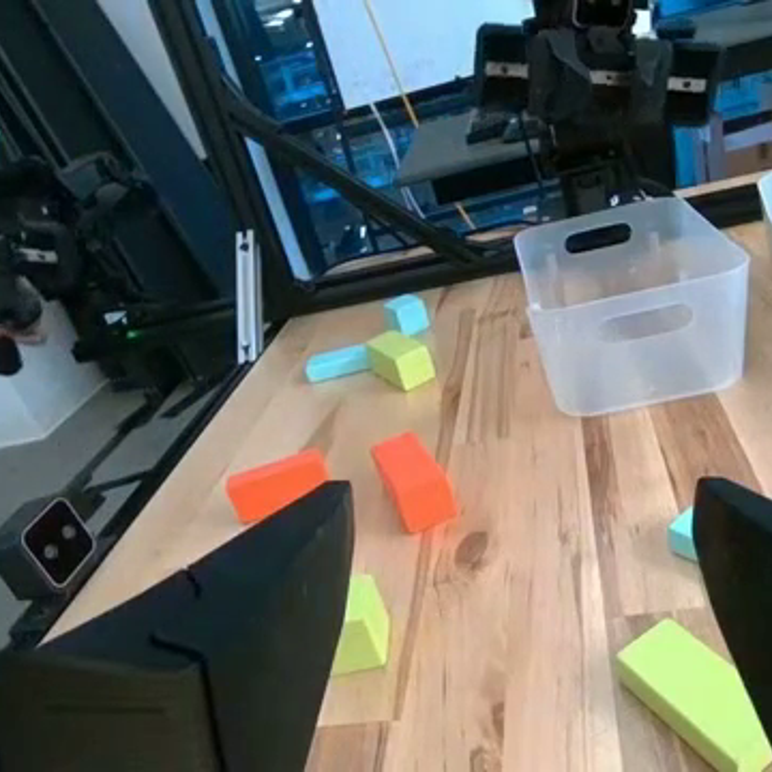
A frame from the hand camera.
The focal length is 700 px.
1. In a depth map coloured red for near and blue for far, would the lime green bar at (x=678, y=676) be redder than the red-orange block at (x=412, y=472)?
Yes
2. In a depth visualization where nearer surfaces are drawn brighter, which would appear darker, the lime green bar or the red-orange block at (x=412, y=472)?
The red-orange block
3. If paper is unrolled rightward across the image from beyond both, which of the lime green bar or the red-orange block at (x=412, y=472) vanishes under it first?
The red-orange block
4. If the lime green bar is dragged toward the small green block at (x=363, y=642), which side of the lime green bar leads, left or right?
Left
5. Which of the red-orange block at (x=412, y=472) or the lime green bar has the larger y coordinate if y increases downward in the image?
The lime green bar
